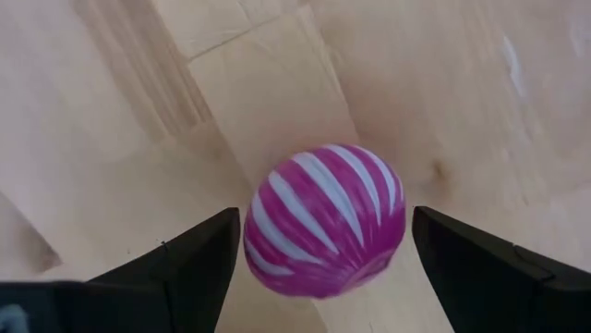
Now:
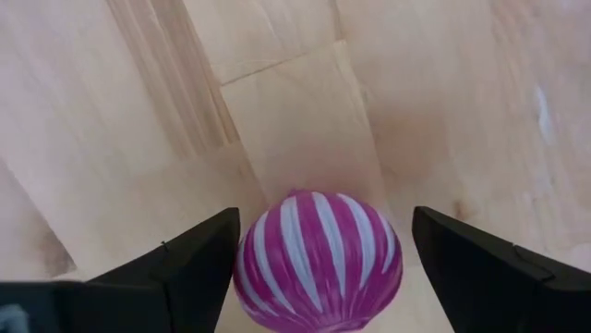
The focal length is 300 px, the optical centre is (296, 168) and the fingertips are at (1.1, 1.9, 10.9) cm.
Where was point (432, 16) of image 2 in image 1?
out of view
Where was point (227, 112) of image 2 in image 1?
[197, 88]
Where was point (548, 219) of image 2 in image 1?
[526, 173]
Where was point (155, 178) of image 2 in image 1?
[131, 164]
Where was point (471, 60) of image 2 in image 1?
[437, 16]
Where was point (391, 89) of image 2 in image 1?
[360, 50]
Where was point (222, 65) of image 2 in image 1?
[186, 39]
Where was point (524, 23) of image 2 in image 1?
out of view
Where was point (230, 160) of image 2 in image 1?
[205, 138]
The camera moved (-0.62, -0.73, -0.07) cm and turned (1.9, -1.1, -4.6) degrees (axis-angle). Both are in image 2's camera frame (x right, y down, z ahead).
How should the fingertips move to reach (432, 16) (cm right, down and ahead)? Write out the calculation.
Same point in image 1: out of view, so can't triangulate
Depth by eye ≈ 9.8 cm
Right of the camera = (x − centre x) × depth / focal length = (432 − 296) × 9.8 / 300 = 4.4 cm
Down from the camera = (y − centre y) × depth / focal length = (16 − 168) × 9.8 / 300 = -5.0 cm
From the fingertips = (right, down, depth) − fingertips = (4.4, -5.0, 9.8) − (1.1, 1.9, 10.9) = (3.3, -6.9, -1.1) cm
Would closing now pinch that exact spot? no
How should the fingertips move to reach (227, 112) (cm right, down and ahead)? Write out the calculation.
Same point in image 1: (197, 88)
Lens distortion: small
With the camera's turn undone = (197, 88) rotated by (-1.9, 1.1, 4.6) degrees = (210, 92)
Shift in y = 92 − 112 = -20 px
Pixels from centre = 92 − 168 = -76 px
Depth = (focal length × move down − pixels from centre × move ahead) / shift = (300 × (-0.73) − (-76) × (-0.07)) / (-20) = (-219 − 5.32) / (-20) = -224.32 / (-20) = 11.2 cm
Right of the camera = (x − centre x) × depth / focal length = (227 − 296) × 11.2 / 300 = -2.6 cm
Down from the camera = (y − centre y) × depth / focal length = (112 − 168) × 11.2 / 300 = -2.1 cm
From the fingertips = (right, down, depth) − fingertips = (-2.6, -2.1, 11.2) − (1.1, 1.9, 10.9) = (-3.7, -4.0, 0.3) cm
Would closing now pinch that exact spot? no
